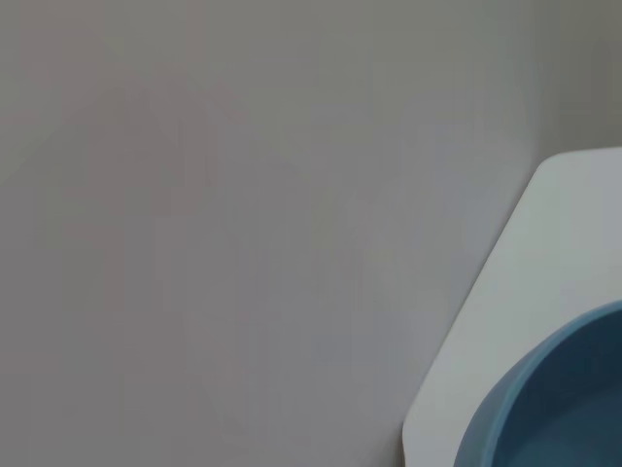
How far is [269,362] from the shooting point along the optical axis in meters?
0.362

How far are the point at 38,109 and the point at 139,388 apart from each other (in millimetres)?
140

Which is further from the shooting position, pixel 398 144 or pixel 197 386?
pixel 398 144

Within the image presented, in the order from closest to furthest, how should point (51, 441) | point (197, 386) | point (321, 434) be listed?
point (51, 441) → point (197, 386) → point (321, 434)

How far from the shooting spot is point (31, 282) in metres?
0.257

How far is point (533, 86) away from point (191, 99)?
0.470 metres

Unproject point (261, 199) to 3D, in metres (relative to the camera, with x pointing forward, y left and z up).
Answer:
(0.358, 0.026, 0.022)

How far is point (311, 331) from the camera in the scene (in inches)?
15.37

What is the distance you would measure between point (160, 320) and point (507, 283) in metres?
0.348

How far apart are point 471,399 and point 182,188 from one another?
0.282 meters

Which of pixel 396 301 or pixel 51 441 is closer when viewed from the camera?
pixel 51 441

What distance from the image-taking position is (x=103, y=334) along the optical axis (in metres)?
0.281

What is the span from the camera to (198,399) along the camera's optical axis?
323mm

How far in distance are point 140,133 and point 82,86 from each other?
35 mm

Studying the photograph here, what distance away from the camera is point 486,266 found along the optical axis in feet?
1.877

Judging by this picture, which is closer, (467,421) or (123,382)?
(123,382)

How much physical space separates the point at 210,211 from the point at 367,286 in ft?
0.510

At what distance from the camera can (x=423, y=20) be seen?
0.497 m

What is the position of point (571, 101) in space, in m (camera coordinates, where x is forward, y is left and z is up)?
(0.740, -0.331, 0.166)

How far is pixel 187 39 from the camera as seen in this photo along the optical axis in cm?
32.0

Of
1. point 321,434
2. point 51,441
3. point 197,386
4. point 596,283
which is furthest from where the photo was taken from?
point 596,283

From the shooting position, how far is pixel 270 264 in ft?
1.191

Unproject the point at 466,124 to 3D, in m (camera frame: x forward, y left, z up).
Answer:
(0.550, -0.149, 0.104)
